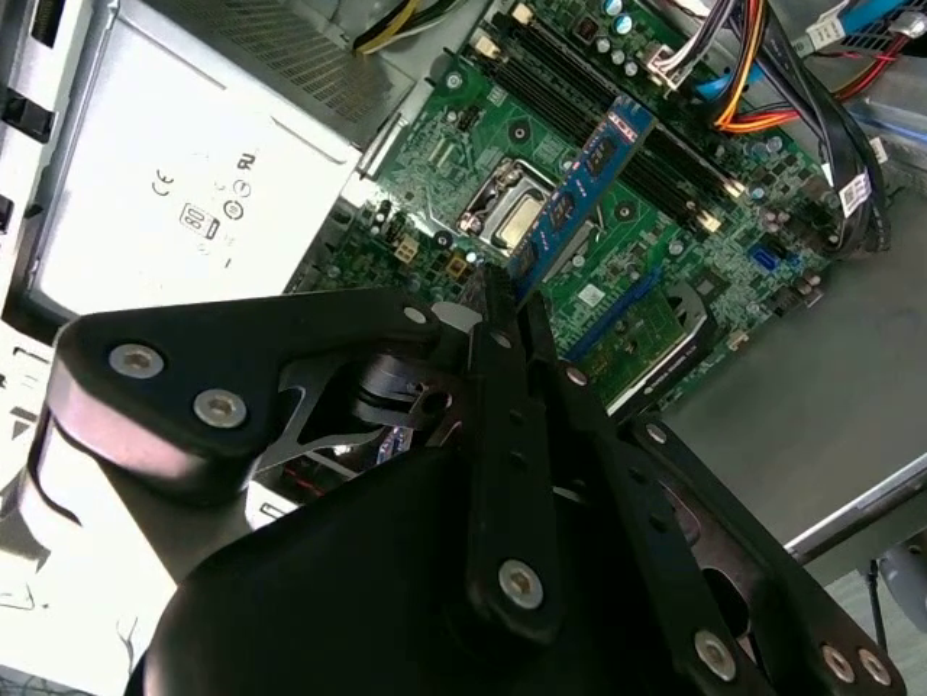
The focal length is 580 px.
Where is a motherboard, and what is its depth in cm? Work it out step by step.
Pixel: (693, 247)
Endpoints: (419, 114), (746, 341)
Span in pixels = sqrt((746 - 419)**2 + (341 - 114)**2) = 398 px
Actual span ~ 24.0 cm
Distance = focal length * actual span / span in pixels = 580 * 24.0 / 398 = 35.0 cm
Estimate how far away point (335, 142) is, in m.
0.17
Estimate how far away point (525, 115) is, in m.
0.30
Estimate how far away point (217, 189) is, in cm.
18.3
